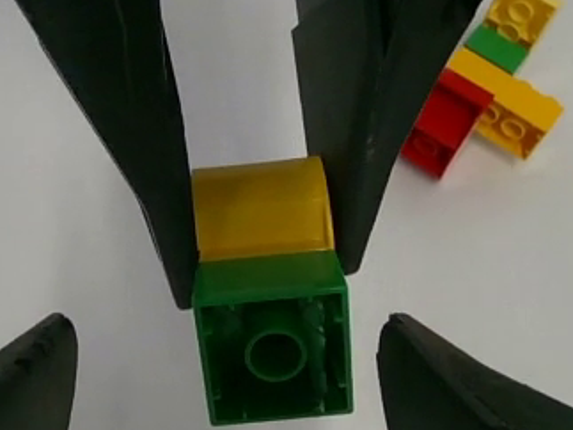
What horizontal direction, left or right, takes the yellow brick at 520,13 to the yellow lego at 259,208 in this picture?

left

Moving the yellow brick at 520,13 toward the yellow lego at 259,208: up or down, as seen in the picture?

down

